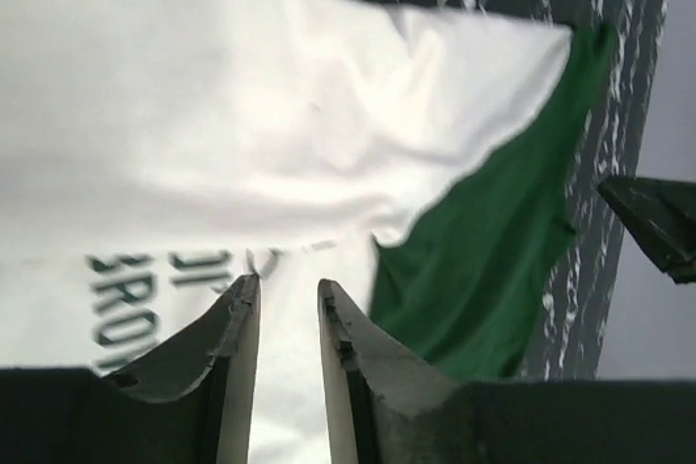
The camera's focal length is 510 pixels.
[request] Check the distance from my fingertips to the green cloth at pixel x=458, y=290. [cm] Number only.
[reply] 27.5
